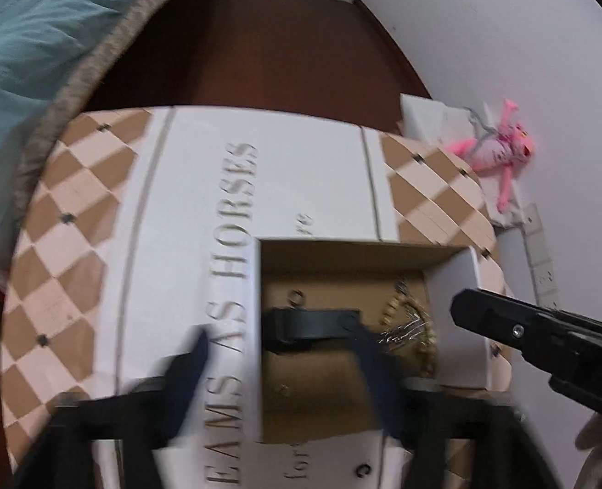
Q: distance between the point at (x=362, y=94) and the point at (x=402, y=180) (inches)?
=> Approx. 38.3 inches
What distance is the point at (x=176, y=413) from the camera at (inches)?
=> Approx. 2.8 inches
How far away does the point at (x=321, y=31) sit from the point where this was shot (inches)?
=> Approx. 49.7 inches
